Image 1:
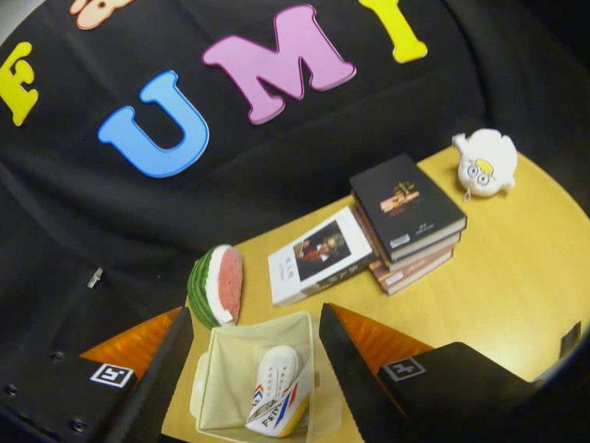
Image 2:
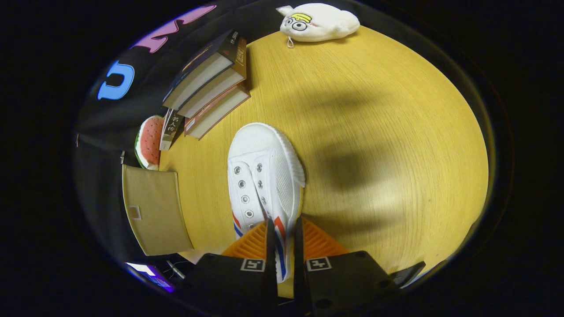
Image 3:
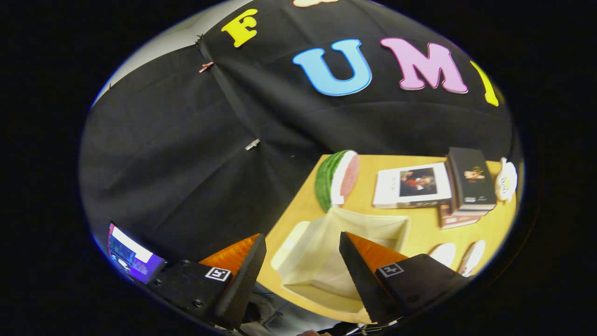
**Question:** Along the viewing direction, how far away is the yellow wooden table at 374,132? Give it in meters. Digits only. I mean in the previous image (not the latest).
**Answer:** 0.143

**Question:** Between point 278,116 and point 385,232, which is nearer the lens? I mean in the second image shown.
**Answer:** point 385,232

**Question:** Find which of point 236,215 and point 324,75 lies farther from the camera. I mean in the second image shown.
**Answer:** point 324,75

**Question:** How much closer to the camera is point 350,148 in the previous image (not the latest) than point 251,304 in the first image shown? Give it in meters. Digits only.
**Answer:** 0.504

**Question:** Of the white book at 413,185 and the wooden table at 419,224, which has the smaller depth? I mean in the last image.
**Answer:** wooden table

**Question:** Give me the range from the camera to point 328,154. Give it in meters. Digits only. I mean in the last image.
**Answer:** 0.869

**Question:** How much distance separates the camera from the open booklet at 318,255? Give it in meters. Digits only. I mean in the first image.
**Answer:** 0.607

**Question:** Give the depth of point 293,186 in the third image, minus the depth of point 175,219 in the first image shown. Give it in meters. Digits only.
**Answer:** 0.253

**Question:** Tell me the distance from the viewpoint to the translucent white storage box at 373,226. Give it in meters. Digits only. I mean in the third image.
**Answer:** 0.304

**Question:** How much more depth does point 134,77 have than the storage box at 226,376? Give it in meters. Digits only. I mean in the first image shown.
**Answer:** 0.156

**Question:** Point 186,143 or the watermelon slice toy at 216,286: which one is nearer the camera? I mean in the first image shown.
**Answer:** watermelon slice toy at 216,286

